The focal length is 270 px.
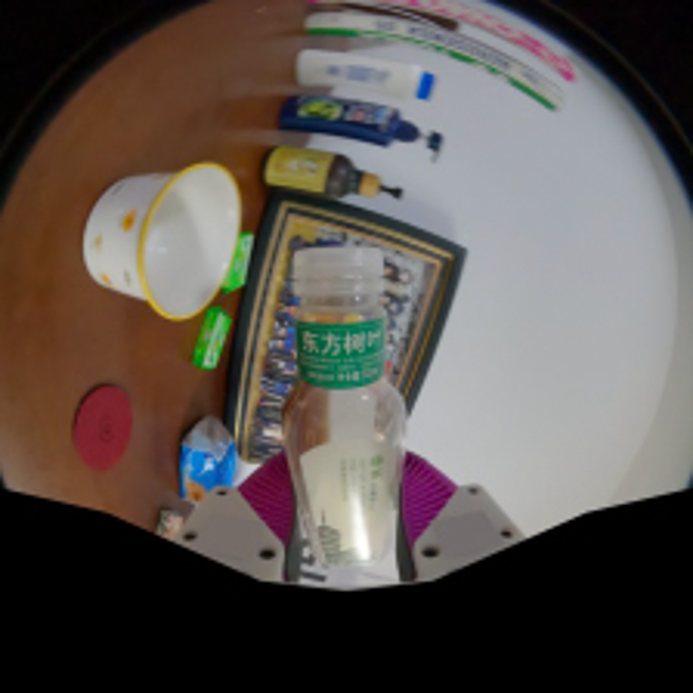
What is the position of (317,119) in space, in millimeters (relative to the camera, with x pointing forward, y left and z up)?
(271, 43, 312)

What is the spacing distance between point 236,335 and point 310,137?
41.2 cm

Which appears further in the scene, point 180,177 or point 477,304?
point 477,304

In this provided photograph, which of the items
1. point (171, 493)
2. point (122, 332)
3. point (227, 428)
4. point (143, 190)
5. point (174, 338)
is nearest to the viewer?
point (143, 190)

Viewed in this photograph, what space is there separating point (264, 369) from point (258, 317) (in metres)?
0.10

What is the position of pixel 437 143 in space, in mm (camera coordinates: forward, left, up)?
(282, -125, 281)

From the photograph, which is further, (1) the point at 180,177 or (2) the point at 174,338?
(2) the point at 174,338

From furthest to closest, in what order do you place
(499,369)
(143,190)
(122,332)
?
1. (499,369)
2. (122,332)
3. (143,190)

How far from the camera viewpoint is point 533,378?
0.53 metres

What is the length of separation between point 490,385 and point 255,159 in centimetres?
60.9

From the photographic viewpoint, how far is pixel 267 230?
0.38 meters

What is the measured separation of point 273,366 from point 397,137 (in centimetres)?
41.7

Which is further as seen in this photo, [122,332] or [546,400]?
[546,400]

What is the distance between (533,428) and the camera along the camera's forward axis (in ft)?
1.85

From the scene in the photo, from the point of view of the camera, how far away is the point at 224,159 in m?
0.22

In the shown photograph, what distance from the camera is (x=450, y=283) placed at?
42.5cm

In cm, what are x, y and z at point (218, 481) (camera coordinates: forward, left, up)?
(34.2, 20.0, -21.0)

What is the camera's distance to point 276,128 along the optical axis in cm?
28.7

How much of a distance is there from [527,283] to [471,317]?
0.16 m

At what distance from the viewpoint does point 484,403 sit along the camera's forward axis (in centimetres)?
54.6

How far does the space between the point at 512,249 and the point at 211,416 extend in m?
0.67

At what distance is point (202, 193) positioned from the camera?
0.14 metres

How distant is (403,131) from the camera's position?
27.7cm
